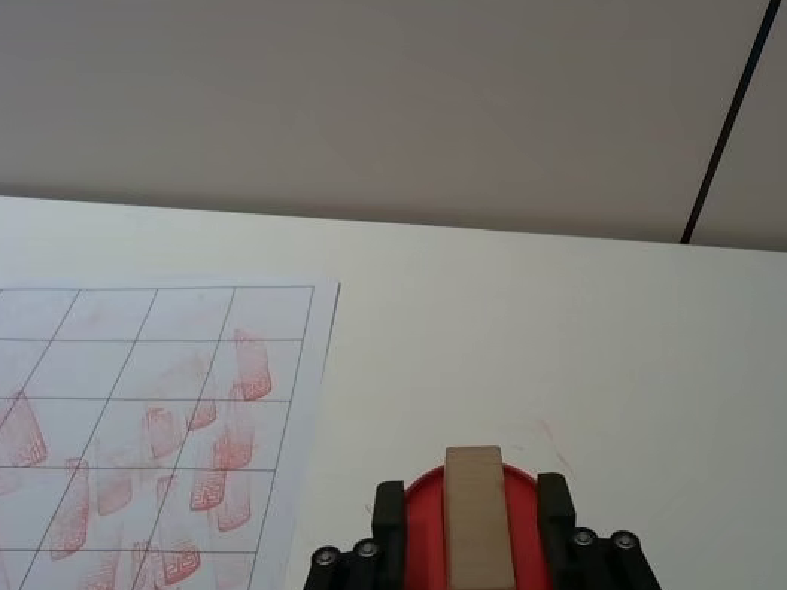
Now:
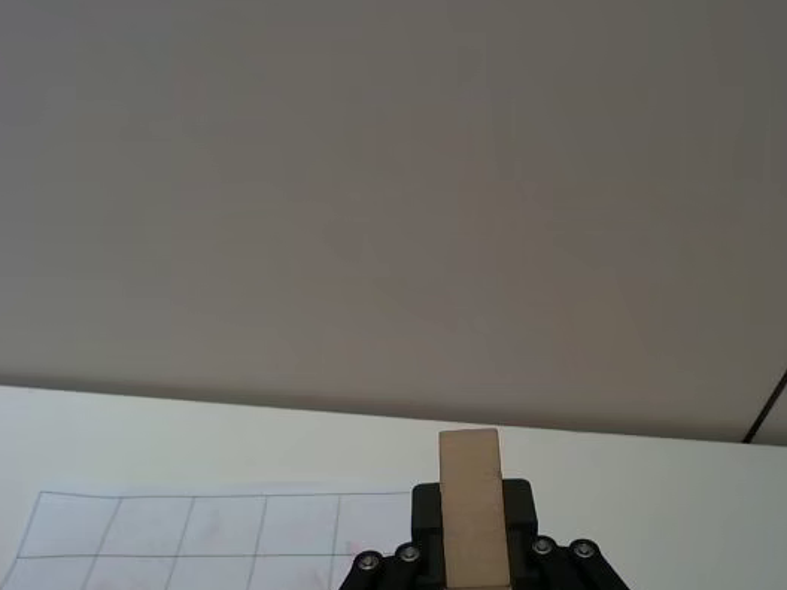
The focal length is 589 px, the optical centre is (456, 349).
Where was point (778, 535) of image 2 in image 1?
[707, 328]
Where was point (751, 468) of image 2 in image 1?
[684, 268]
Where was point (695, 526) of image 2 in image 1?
[615, 319]
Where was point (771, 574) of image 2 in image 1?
[694, 363]
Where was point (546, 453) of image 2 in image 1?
[461, 253]
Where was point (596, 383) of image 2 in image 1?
[512, 168]
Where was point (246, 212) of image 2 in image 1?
out of view
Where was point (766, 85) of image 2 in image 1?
out of view
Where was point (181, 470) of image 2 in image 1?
[68, 265]
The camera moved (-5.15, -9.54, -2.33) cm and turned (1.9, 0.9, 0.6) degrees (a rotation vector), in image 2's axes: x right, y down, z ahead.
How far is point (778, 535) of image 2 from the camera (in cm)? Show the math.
Match in image 1: (707, 328)
Lens distortion: small
With the camera's turn undone = (707, 328) rotated by (-1.9, -0.9, -0.6) degrees = (696, 345)
Shift in y = 345 - 535 = -190 px
Pixels from centre = 345 - 349 = -4 px
Depth = (focal length × move down - pixels from centre × move ahead) / shift = (589 × (-9.54) - (-4) × (-2.33)) / (-190) = (-5619.06 - 9.32) / (-190) = -5628.38 / (-190) = 29.6 cm
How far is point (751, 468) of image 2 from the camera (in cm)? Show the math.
Match in image 1: (684, 268)
Lens distortion: small
With the camera's turn undone = (684, 268) rotated by (-1.9, -0.9, -0.6) degrees = (672, 286)
Shift in y = 286 - 468 = -182 px
Pixels from centre = 286 - 349 = -63 px
Depth = (focal length × move down - pixels from centre × move ahead) / shift = (589 × (-9.54) - (-63) × (-2.33)) / (-182) = (-5619.06 - 146.79) / (-182) = -5765.85 / (-182) = 31.7 cm
